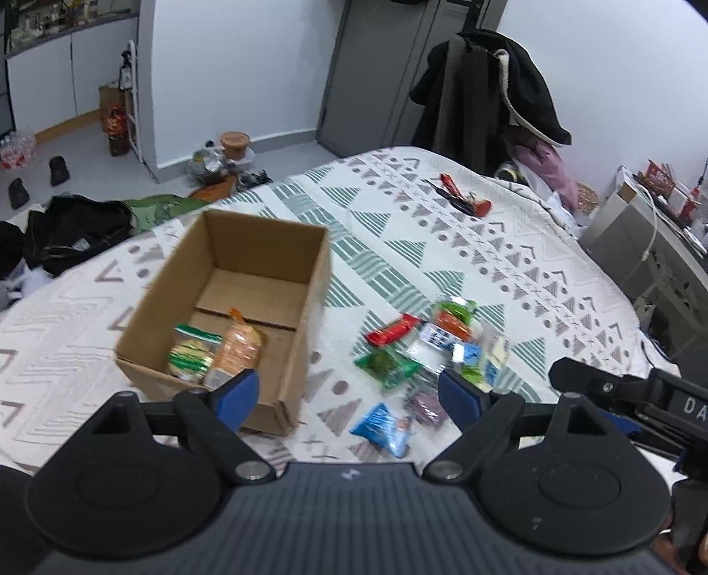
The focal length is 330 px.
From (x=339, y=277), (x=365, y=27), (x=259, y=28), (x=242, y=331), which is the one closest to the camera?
(x=242, y=331)

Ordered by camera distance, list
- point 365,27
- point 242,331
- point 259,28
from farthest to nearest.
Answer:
point 365,27, point 259,28, point 242,331

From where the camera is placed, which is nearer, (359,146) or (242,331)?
(242,331)

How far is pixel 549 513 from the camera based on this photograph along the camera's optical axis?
0.134ft

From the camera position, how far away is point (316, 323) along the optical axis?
324 millimetres

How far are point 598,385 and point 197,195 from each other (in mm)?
1336

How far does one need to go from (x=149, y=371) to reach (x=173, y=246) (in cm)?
25.1

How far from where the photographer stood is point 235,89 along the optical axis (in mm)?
1135

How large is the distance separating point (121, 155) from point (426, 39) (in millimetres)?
1511

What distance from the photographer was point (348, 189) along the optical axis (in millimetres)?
569

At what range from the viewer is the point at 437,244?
1.708 feet

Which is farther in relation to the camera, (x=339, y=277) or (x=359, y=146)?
(x=359, y=146)

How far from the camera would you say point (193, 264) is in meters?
0.333

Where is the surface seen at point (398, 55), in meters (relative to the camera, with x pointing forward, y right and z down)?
(1.111, 0.204, -1.015)

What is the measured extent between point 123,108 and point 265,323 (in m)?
1.578

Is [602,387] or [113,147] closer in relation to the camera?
[602,387]

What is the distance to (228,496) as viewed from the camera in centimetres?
5.0

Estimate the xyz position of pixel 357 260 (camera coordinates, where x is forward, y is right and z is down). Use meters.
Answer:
(0.460, 0.011, -0.049)

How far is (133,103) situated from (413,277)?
1.447 m

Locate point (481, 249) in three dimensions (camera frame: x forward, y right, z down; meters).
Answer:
(0.536, 0.228, -0.080)

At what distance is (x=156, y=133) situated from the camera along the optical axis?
102.9cm

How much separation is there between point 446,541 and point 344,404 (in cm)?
28.2

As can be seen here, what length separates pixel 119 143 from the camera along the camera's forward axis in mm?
1202
